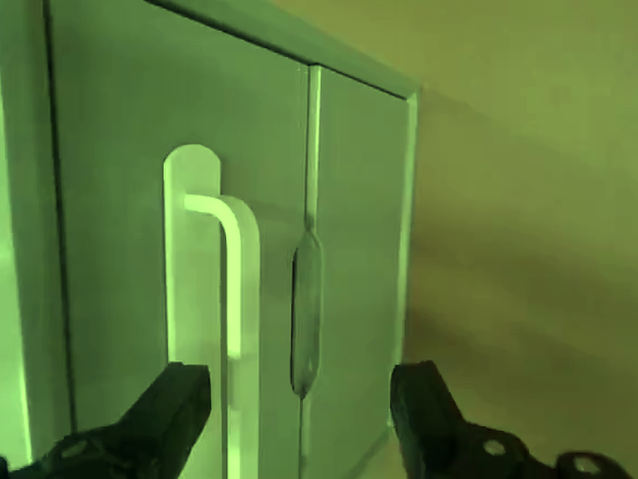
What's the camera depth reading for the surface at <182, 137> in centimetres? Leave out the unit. 17.8
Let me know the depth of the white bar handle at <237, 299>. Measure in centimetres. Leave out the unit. 17.6
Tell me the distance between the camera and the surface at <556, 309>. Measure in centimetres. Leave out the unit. 34.4
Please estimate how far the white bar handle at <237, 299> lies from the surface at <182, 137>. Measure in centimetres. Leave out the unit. 7.1
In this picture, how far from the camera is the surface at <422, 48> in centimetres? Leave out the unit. 37.7
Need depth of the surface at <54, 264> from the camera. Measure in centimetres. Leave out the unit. 13.8
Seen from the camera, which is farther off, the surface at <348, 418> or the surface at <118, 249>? surface at <348, 418>
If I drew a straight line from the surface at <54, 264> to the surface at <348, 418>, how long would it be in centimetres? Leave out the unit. 26.9
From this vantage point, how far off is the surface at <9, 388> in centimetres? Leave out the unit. 13.7
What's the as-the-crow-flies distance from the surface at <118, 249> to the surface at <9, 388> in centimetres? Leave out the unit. 5.4
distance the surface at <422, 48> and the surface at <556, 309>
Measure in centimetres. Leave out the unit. 25.3
